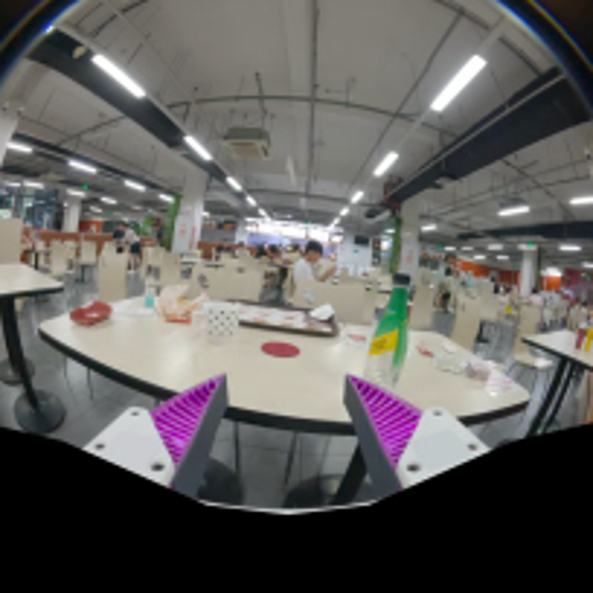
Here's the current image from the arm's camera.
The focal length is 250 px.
Query: Depth reading at the long white table at (254, 376)? Give it in centimetres. Roughly is fine. If something is missing from the image, reply "can't see it".
Result: 44 centimetres
Query: Depth comparison between the surface at (492, 338) and the surface at (265, 405): which is farther?
Result: The surface at (492, 338)
